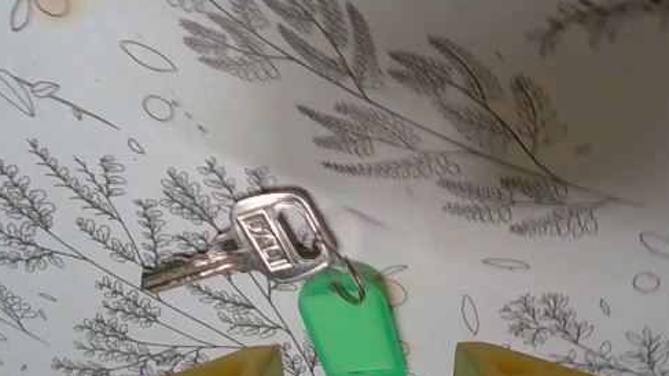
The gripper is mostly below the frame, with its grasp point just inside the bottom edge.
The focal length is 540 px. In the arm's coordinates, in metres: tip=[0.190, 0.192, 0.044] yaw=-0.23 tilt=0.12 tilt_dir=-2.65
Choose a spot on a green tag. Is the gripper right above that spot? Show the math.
Green tag: at (353, 336)
Going straight down, the gripper lands at: (380, 239)
Offset right in the picture ≈ -0.007 m
Offset up in the picture ≈ -0.029 m
Picture right, in the arm's axes = (cos(yaw), sin(yaw)) = (cos(-0.23), sin(-0.23)) = (0.974, -0.228)
Picture up, in the arm's axes = (-sin(yaw), cos(yaw)) = (0.228, 0.974)
Move = offset right × picture right + offset up × picture up = -0.007 × (0.974, -0.228) + (-0.029) × (0.228, 0.974) = (-0.013, -0.027) m
New position = tip + move = (0.190, 0.192) + (-0.013, -0.027) = (0.177, 0.165) m
Length of the move = √((-0.013)² + (-0.027)²) = 0.030 m
Lined up (within 0.02 m)? 0.030 ≥ 0.02, so no
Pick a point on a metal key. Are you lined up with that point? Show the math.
Metal key: at (258, 243)
Going straight down, the gripper lands at: (380, 239)
Offset right in the picture ≈ -0.028 m
Offset up in the picture ≈ -0.002 m
Picture right, in the arm's axes = (cos(yaw), sin(yaw)) = (cos(-0.23), sin(-0.23)) = (0.974, -0.228)
Picture up, in the arm's axes = (-sin(yaw), cos(yaw)) = (0.228, 0.974)
Move = offset right × picture right + offset up × picture up = -0.028 × (0.974, -0.228) + (-0.002) × (0.228, 0.974) = (-0.028, 0.004) m
New position = tip + move = (0.190, 0.192) + (-0.028, 0.004) = (0.162, 0.196) m
Length of the move = √((-0.028)² + 0.004²) = 0.028 m
Lined up (within 0.02 m)? 0.028 ≥ 0.02, so no
